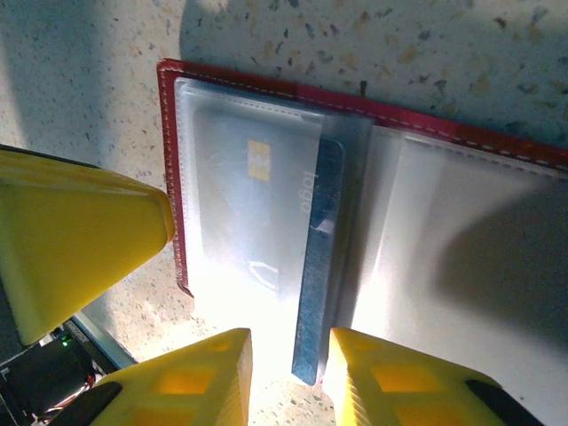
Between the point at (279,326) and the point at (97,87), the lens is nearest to the point at (279,326).
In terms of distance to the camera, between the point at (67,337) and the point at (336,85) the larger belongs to the point at (67,337).
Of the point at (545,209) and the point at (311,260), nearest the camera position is the point at (545,209).
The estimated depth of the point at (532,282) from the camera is 0.071 meters.
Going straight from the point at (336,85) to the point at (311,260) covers 0.047 meters.
